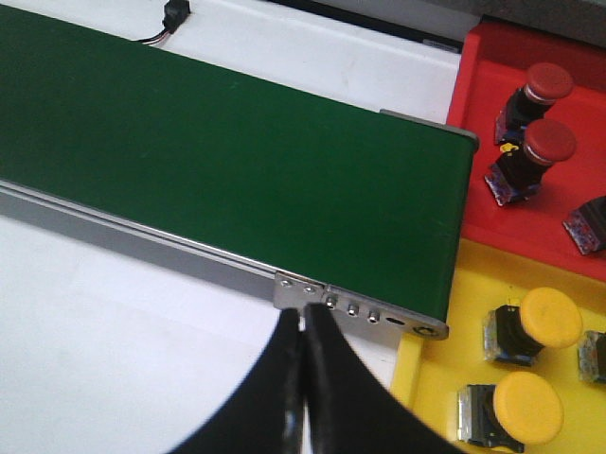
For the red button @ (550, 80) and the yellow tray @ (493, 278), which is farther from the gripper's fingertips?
The red button
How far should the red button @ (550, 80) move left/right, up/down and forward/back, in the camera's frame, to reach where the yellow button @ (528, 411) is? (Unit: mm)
Left: 76 mm, down: 216 mm and back: 119 mm
